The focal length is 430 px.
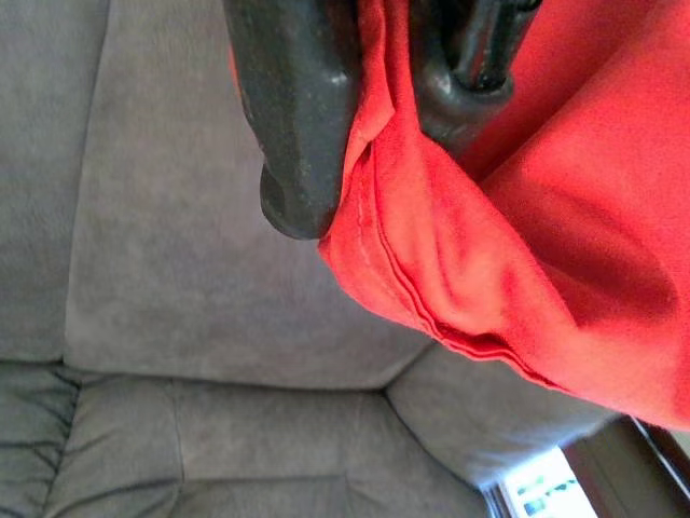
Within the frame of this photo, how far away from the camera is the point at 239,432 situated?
0.58 metres

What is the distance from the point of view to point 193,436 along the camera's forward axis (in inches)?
21.91

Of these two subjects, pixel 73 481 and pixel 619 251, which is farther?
pixel 73 481

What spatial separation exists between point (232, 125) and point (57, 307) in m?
0.30

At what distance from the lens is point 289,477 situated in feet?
1.92

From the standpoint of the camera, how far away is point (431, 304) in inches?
2.56

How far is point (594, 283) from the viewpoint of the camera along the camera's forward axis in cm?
7.6

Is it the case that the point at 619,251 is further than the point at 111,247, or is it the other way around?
the point at 111,247

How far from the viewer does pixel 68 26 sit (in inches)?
11.38

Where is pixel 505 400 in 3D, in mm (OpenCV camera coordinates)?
(215, 198, 582)

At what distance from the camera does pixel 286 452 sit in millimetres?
592

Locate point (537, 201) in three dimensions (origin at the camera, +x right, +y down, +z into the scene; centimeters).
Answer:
(3.8, -1.1, 8.4)

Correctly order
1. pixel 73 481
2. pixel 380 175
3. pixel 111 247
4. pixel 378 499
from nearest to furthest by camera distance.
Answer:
1. pixel 380 175
2. pixel 111 247
3. pixel 73 481
4. pixel 378 499

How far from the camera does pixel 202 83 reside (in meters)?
0.32

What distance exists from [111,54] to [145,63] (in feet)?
0.07

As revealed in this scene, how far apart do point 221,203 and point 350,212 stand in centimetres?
33.2

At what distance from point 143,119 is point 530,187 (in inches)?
12.71

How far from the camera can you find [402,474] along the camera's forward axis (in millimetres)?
647

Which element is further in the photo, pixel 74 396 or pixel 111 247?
pixel 74 396

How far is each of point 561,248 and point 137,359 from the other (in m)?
0.56

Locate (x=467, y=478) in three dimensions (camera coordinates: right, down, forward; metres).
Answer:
(0.200, 0.373, 0.711)

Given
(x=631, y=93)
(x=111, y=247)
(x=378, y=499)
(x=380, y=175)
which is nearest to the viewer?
(x=380, y=175)

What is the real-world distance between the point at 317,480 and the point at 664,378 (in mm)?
613
